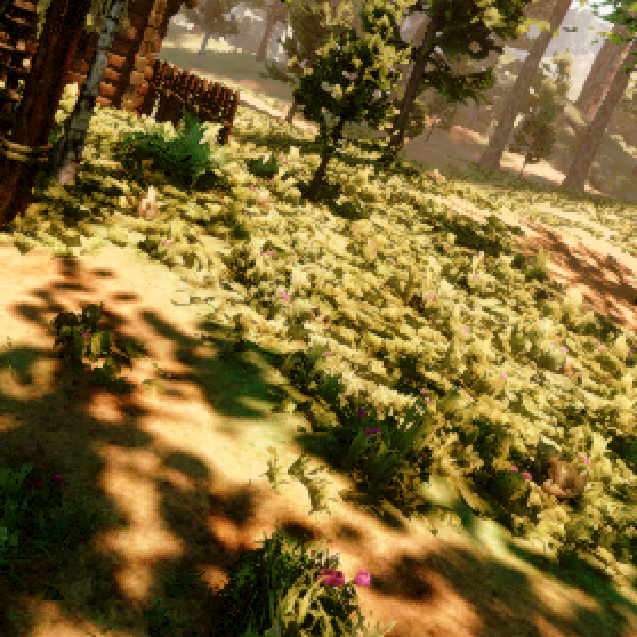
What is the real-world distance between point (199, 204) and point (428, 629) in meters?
5.98

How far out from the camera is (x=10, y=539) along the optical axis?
292 cm

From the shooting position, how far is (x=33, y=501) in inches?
126

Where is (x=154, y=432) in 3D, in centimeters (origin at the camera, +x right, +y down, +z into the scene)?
(-93, 62, 409)

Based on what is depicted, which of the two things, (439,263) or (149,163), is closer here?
(149,163)

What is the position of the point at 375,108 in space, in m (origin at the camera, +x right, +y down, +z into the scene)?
(0.91, -3.56, 12.11)

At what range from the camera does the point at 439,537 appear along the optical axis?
4.34m

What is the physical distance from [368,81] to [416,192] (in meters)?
3.27

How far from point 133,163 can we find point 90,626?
22.6 ft

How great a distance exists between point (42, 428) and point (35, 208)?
3.43 metres

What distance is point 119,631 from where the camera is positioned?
289 centimetres

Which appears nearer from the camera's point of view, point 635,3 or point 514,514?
point 514,514

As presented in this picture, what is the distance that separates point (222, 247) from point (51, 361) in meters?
3.15

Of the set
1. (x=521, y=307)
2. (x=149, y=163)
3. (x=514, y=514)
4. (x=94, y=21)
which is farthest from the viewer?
(x=94, y=21)

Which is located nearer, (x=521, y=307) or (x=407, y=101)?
(x=521, y=307)

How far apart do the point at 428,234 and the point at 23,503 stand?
413 inches

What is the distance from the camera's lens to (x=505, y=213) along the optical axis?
1657 centimetres

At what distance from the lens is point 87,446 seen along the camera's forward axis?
12.4 feet

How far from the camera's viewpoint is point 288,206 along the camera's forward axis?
10.5 metres

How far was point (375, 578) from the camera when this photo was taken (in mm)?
3776

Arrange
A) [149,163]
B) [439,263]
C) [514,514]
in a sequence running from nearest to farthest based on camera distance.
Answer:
[514,514] → [149,163] → [439,263]

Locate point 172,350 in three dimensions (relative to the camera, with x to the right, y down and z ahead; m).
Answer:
(-1.04, 0.20, 5.08)

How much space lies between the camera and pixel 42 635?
2.74 m
